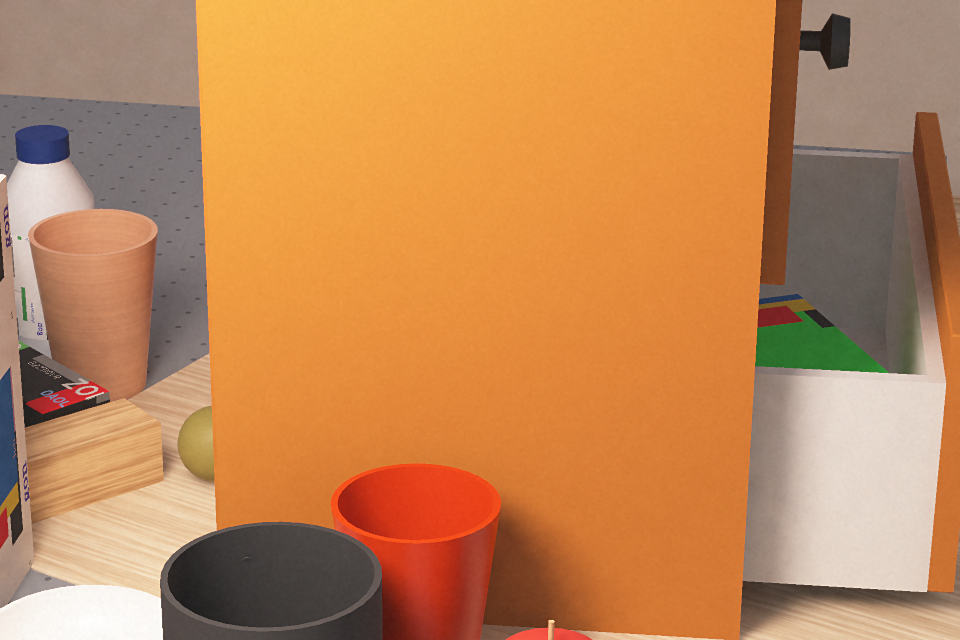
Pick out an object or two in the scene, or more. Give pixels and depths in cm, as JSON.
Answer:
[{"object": "block", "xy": [91, 457], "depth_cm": 126.7}]

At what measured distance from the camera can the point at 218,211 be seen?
3.611 feet

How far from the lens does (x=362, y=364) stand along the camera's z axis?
1123 mm

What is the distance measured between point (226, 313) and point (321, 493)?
0.10 meters

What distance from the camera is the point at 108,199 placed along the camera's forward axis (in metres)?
1.68

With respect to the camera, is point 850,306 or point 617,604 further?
point 850,306

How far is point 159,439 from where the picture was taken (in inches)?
50.82

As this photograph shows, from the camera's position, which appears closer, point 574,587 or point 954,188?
point 574,587

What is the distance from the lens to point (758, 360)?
1.21 metres

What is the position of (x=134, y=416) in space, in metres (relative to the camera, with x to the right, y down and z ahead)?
(-0.180, 0.050, 1.294)

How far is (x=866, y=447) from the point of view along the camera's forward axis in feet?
3.75

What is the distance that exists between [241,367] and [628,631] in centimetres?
21.9

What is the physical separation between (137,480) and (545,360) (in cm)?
28.1

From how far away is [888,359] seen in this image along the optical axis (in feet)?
4.59

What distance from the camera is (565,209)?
1.08m

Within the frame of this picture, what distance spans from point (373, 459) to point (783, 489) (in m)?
0.19

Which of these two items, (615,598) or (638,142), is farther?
(615,598)

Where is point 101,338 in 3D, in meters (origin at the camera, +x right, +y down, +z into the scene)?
(-0.208, 0.010, 1.367)
